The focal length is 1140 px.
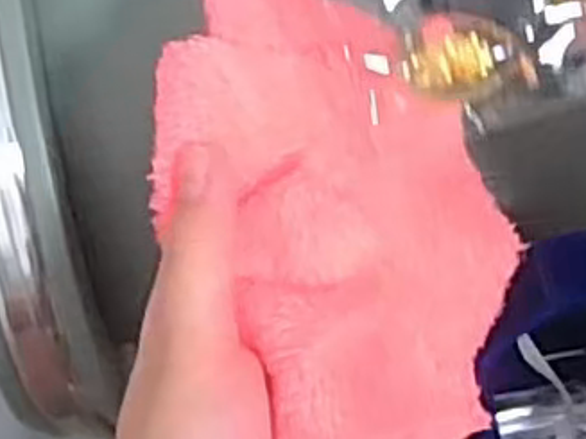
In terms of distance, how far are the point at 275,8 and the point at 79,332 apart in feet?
0.425

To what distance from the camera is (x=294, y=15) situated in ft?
0.985

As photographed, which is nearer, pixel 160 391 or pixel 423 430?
pixel 160 391

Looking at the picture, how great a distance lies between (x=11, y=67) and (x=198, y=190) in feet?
0.325

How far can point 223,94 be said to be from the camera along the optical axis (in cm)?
27.5

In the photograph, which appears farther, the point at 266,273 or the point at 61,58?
the point at 61,58

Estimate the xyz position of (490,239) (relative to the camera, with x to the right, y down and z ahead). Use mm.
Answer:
(52, 5, 301)

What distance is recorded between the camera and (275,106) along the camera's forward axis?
279mm

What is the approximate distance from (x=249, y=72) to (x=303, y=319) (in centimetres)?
6.2

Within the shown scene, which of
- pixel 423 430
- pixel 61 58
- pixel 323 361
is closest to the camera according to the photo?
pixel 323 361

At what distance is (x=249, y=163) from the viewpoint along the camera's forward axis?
0.909 ft

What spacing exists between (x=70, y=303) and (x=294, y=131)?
0.382 feet

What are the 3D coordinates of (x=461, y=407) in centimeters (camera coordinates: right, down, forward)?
(4.4, 4.9, 29.9)

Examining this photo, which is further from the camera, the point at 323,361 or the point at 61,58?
the point at 61,58

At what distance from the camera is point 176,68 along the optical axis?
279mm

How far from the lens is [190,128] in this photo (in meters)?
0.279

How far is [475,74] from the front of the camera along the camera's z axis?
265 mm

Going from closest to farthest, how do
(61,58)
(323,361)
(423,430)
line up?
(323,361) < (423,430) < (61,58)

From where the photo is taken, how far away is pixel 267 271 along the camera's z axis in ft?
0.920

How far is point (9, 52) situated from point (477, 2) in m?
0.150

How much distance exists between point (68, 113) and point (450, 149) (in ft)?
0.424

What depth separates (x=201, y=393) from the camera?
260 mm

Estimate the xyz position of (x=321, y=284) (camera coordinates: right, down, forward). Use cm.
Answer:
(0.7, 1.6, 27.6)
